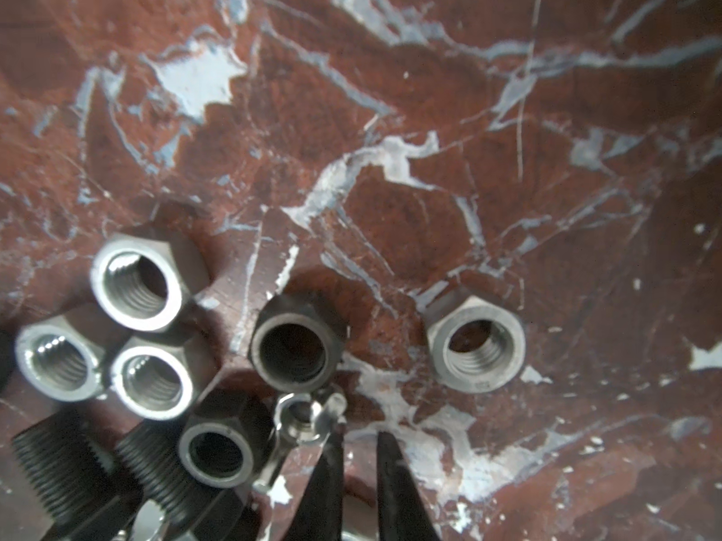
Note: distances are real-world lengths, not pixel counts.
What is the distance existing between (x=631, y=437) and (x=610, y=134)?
0.089 meters

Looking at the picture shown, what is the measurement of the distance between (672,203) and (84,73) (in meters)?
0.155

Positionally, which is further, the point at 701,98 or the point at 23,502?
the point at 23,502

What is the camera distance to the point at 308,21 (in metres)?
0.074

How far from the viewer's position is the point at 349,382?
0.097 metres

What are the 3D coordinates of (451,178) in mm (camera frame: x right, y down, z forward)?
(24, -23, 81)

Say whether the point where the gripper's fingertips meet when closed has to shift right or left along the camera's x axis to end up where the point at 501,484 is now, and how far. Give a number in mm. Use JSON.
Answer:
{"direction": "right", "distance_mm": 51}

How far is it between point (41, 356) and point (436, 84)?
12.9 centimetres

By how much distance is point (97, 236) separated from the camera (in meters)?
0.089

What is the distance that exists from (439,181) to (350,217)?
2.5cm

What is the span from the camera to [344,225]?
0.280ft

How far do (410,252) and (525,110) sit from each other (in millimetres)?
43

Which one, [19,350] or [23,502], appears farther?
[23,502]

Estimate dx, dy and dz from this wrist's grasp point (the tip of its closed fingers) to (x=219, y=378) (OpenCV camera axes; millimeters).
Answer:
(-43, -18, 4)

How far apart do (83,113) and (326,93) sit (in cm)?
6.5

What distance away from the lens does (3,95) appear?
3.17 inches

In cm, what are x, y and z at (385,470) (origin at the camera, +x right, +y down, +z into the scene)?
(0.6, 4.6, 7.6)

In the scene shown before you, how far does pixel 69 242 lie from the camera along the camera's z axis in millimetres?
90

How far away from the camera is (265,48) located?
2.95 inches

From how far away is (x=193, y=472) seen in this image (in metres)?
0.091

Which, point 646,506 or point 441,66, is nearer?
point 441,66

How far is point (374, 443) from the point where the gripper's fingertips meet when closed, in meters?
0.012

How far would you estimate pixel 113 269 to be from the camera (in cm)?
7.9

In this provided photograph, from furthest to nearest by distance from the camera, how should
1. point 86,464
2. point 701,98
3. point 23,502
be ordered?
point 23,502 → point 86,464 → point 701,98

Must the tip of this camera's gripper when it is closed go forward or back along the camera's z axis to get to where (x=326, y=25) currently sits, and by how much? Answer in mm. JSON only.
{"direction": "back", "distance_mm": 20}

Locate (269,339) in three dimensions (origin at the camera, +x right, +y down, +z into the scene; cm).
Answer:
(-2.6, 1.8, 8.6)

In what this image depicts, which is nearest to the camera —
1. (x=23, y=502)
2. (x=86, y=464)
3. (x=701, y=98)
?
(x=701, y=98)
